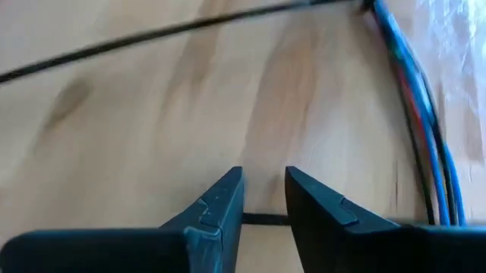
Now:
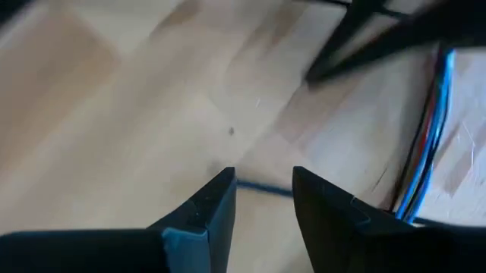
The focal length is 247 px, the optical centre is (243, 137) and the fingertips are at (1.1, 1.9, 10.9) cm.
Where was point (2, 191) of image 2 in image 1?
out of view
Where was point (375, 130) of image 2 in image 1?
[360, 127]
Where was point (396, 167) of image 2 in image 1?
[407, 165]
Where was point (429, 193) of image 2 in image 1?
[459, 176]
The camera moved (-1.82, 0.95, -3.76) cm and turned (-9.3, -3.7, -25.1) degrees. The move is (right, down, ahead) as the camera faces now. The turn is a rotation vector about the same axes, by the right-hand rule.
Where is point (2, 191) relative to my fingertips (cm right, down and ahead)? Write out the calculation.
Match in image 1: out of view, so can't triangulate
Depth by eye ≈ 12.0 cm
Right of the camera ≈ -11.9 cm
Down from the camera ≈ 2.7 cm
From the fingertips = (right, down, depth) − fingertips = (-11.9, 2.7, 12.0) − (1.1, 1.9, 10.9) = (-13.0, 0.8, 1.1) cm
Is that point where the fingertips would close? no
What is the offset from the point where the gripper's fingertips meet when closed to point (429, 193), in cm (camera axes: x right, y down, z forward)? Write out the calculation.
Match in image 1: (459, 176)
Lens distortion: small
Corrected for the turn = (459, 176) rotated by (9.3, 3.7, 25.1) degrees = (448, 230)
Disparity in y = 230 − 193 = 37 px
Pixels from centre = 230 − 137 = 93 px
Depth = (focal length × move down − pixels from centre × move ahead) ÷ disparity = (247 × 0.95 − 93 × (-3.76)) ÷ 37 = (234.65 − (-349.68)) ÷ 37 = 584.33 ÷ 37 = 15.8 cm
Right of the camera ≈ 12.1 cm
Down from the camera ≈ 3.7 cm
From the fingertips = (right, down, depth) − fingertips = (12.1, 3.7, 15.8) − (1.1, 1.9, 10.9) = (11.0, 1.8, 4.9) cm
Is that point where the fingertips would close? no
